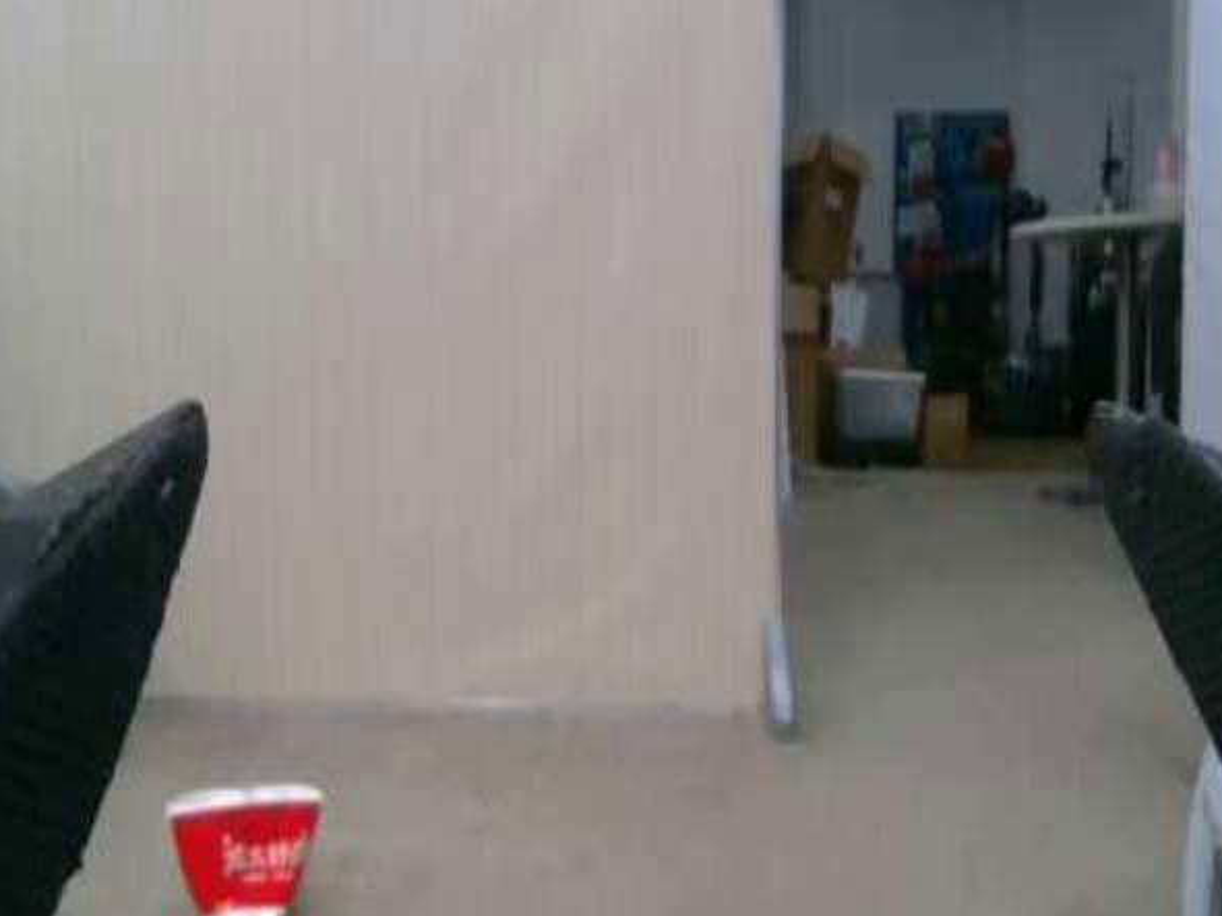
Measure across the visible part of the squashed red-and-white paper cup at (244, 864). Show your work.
Actual size ≈ 12.1 cm
Edges: (180, 864), (304, 864)
Size in pixels = 304 − 180 = 124 px
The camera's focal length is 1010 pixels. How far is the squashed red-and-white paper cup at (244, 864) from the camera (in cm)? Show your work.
Depth = focal length × actual size / size in pixels = 1010 × 12.1 / 124 = 98.6 cm
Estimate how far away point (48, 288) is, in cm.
164.8
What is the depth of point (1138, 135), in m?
6.335
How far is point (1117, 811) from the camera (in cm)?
119.5
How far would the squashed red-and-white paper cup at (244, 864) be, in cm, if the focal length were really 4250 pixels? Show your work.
Depth = focal length × actual size / size in pixels = 4250 × 12.1 / 124 = 414.7 cm
